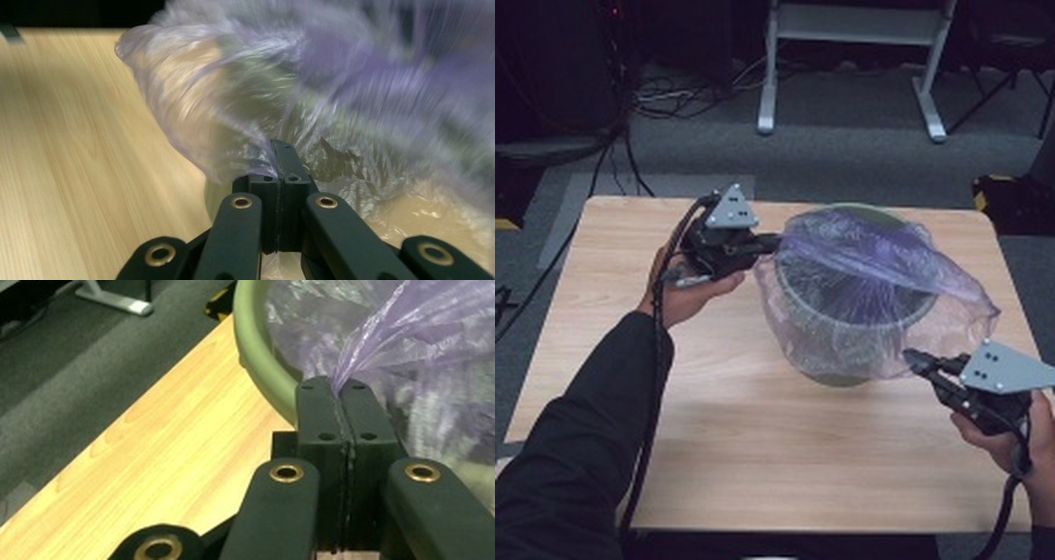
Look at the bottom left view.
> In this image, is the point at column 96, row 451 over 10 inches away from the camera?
Yep.
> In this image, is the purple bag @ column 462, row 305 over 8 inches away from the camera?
Nope.
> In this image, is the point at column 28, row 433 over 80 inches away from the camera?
Nope.
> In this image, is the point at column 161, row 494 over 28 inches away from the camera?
Nope.
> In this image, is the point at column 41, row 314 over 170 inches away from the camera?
Nope.
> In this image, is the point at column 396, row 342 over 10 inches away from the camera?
Nope.
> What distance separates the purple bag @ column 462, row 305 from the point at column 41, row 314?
86.1 inches.
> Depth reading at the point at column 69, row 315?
76.7 inches.
